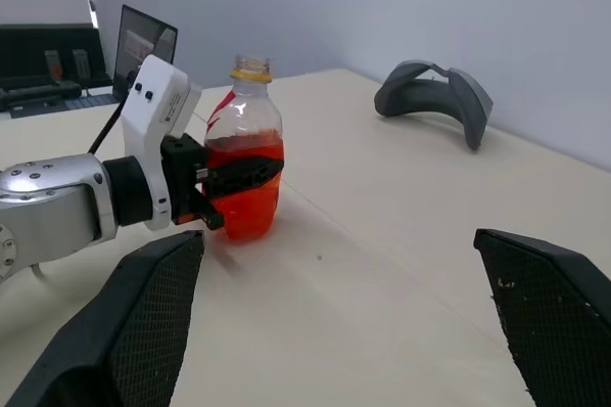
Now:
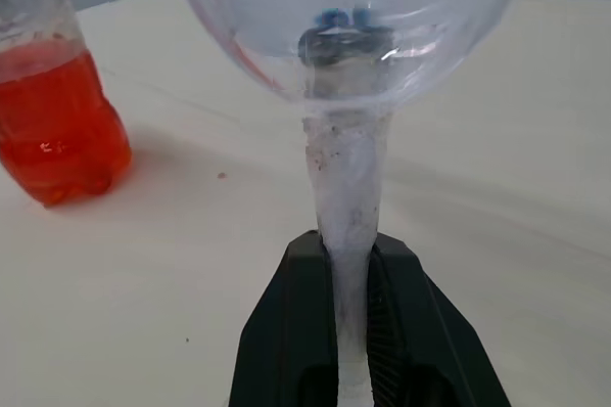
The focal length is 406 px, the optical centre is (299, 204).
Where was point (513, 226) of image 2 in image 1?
hidden
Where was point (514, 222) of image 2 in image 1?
hidden
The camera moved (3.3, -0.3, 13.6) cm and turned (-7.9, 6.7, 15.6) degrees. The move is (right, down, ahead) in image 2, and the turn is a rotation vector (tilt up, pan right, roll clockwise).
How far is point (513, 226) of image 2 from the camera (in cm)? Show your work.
In image 1: hidden, so can't triangulate
Depth ≈ 18.7 cm
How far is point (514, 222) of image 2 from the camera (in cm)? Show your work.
In image 1: hidden, so can't triangulate
Depth ≈ 18.9 cm
